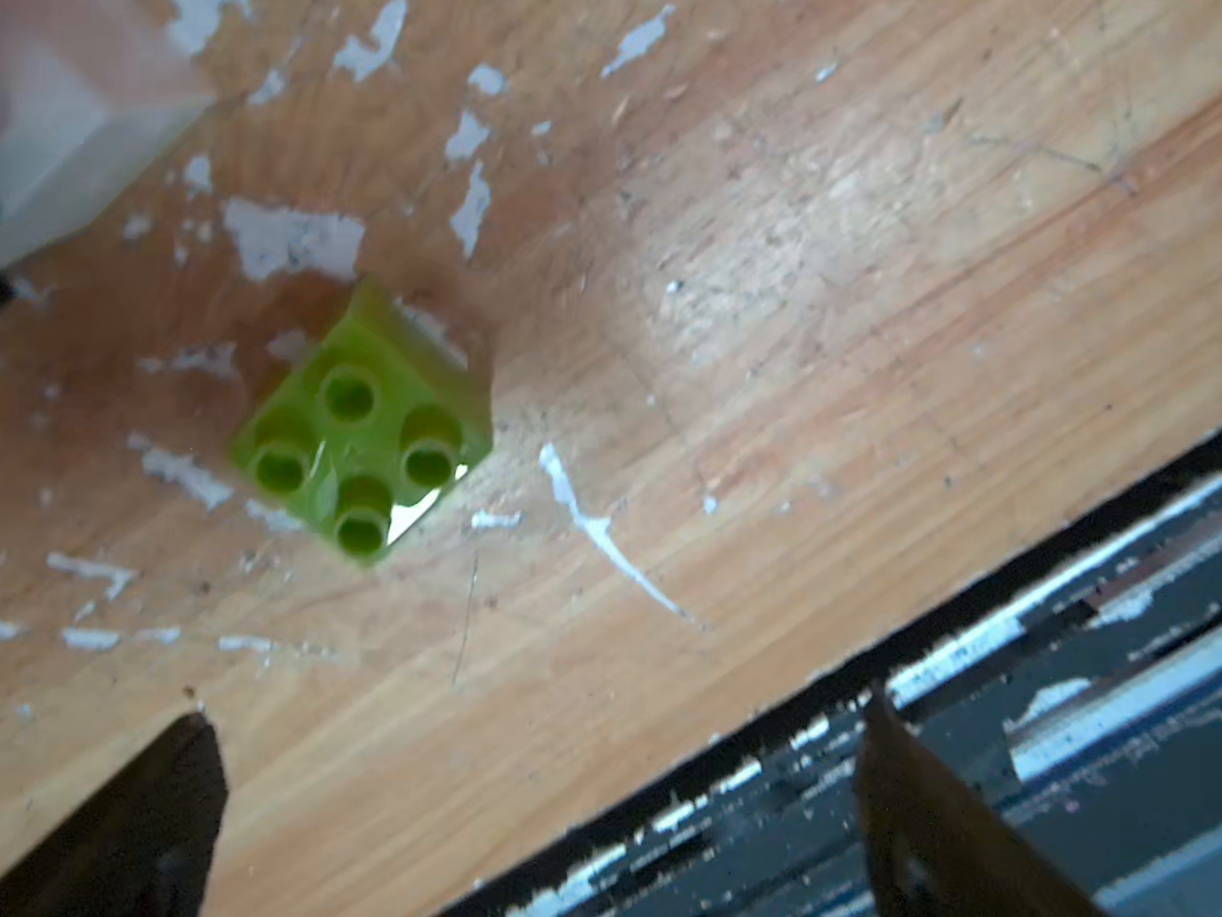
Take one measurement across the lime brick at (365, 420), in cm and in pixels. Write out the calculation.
True size ≈ 3.0 cm
Edge pixels: (297, 366), (450, 489)
Size in pixels = √((450 − 297)² + (489 − 366)²) = 196 px
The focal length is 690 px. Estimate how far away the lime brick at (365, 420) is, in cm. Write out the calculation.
Depth = focal length × true size / size in pixels = 690 × 3.0 / 196 = 10.6 cm
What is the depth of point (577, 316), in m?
0.13
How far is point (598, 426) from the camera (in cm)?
13.5
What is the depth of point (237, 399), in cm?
12.6
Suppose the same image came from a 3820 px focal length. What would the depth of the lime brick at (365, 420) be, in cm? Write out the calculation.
Depth = focal length × true size / size in pixels = 3820 × 3.0 / 196 = 58.5 cm
